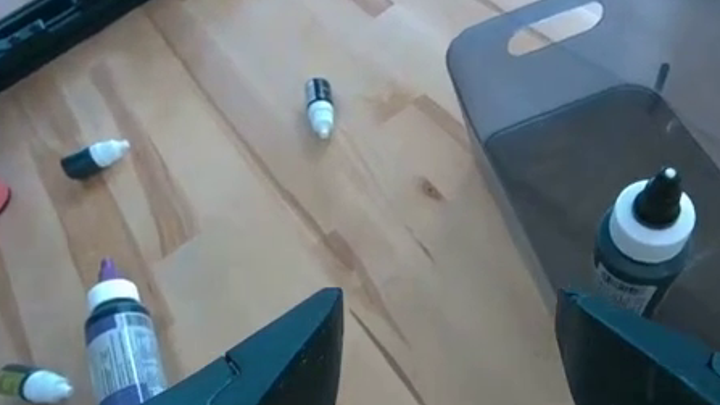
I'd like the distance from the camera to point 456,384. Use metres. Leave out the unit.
0.261

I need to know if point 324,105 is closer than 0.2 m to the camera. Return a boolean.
False

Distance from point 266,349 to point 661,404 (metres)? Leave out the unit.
0.056

